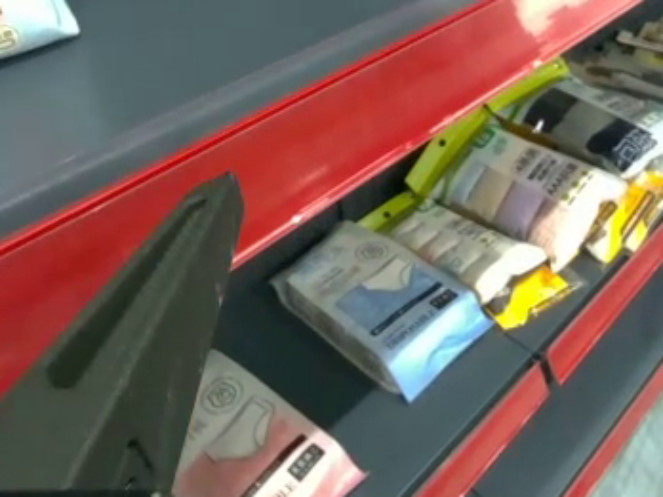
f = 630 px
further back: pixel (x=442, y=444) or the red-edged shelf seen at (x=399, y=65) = pixel (x=442, y=444)
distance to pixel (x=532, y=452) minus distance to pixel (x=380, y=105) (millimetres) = 701
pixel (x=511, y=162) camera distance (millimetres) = 723
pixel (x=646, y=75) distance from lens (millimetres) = 866
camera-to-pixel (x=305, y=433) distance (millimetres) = 539
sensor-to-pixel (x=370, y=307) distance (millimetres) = 625
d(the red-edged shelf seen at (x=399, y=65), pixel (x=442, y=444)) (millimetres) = 424
